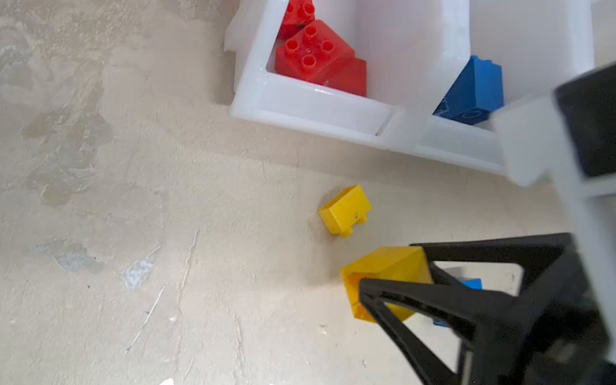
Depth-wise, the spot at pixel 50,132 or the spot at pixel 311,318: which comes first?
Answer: That would be the spot at pixel 50,132.
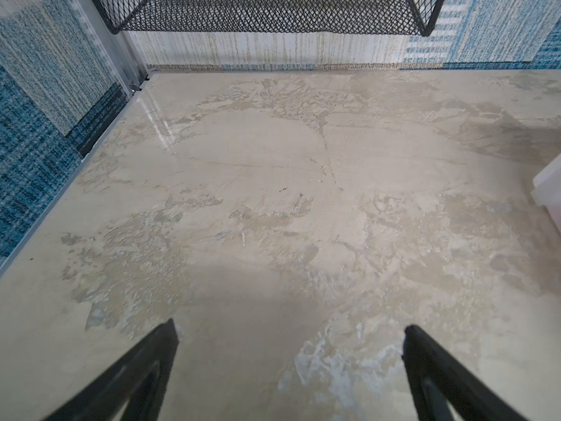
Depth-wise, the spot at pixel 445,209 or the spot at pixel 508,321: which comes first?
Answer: That would be the spot at pixel 508,321.
